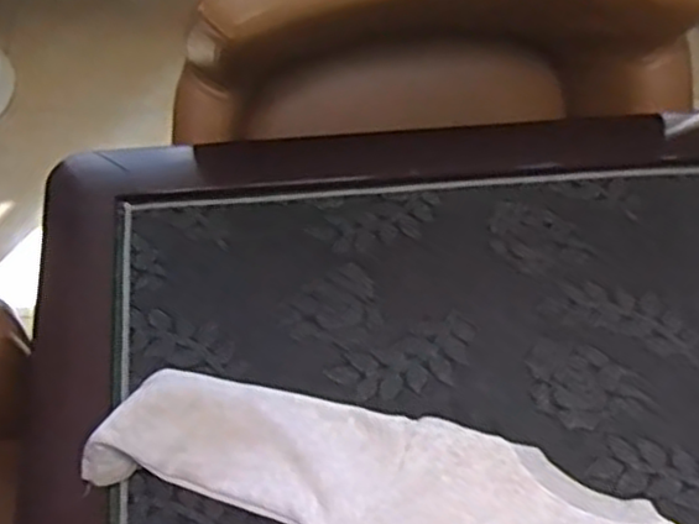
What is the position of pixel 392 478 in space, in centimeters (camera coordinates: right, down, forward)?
(3.4, 18.2, 72.4)

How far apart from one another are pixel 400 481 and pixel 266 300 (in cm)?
22.2

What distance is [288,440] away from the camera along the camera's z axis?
0.749 m

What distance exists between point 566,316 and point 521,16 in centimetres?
45.0

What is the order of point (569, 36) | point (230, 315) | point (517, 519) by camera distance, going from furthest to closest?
point (569, 36), point (230, 315), point (517, 519)

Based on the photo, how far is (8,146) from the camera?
6.306ft

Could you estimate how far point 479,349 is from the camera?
83.1 cm

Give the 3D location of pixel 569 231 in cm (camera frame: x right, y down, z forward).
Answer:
(22.2, -3.0, 92.7)

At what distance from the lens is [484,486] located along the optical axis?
0.731 metres

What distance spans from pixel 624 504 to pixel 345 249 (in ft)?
1.140

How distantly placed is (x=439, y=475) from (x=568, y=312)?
0.229 m

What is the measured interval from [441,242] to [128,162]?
0.349 meters

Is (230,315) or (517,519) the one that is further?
(230,315)

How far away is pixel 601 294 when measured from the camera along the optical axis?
2.892 ft

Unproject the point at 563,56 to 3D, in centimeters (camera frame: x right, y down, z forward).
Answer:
(27.0, -26.6, 116.7)

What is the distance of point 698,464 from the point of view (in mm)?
780

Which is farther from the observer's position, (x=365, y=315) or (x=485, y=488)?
(x=365, y=315)

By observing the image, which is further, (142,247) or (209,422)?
(142,247)

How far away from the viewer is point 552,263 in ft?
2.944

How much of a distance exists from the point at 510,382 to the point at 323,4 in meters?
0.434

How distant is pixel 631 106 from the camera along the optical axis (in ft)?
3.845

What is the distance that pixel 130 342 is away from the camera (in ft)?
2.595

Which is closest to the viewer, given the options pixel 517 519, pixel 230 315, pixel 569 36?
pixel 517 519
